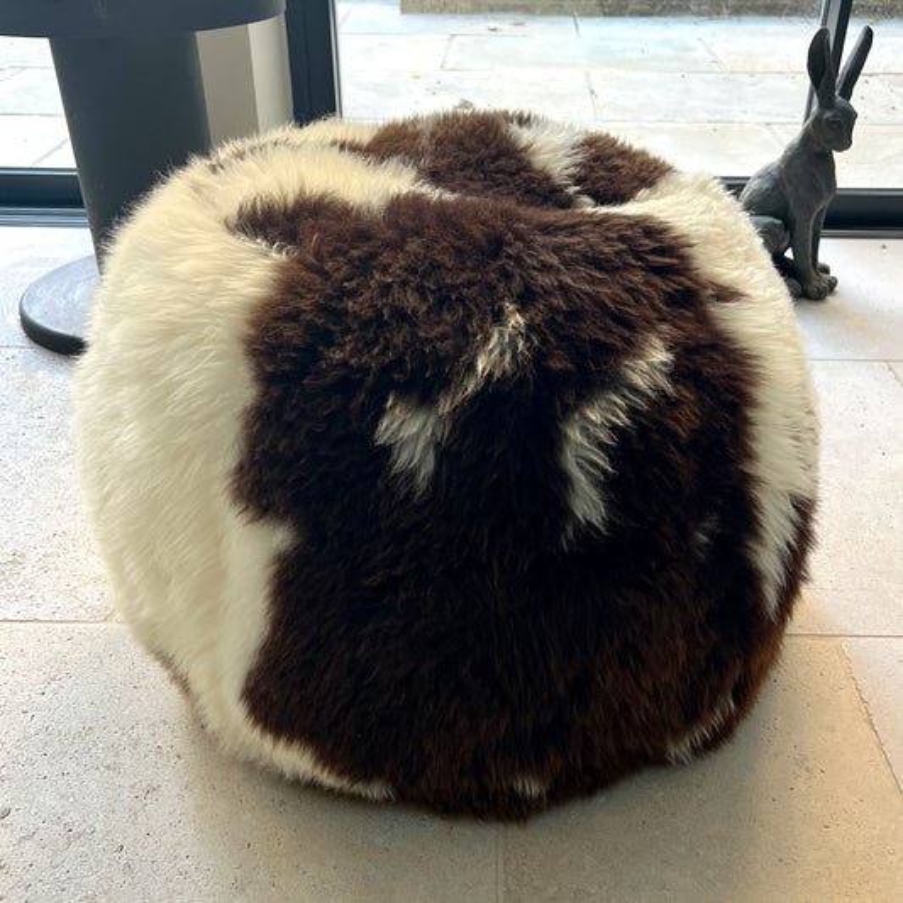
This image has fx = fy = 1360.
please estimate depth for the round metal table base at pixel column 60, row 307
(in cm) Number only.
176.4
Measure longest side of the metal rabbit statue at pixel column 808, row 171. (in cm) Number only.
36.9
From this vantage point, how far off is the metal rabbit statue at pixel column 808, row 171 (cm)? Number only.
180.4
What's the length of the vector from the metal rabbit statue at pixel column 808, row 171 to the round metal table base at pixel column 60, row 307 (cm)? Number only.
99.7
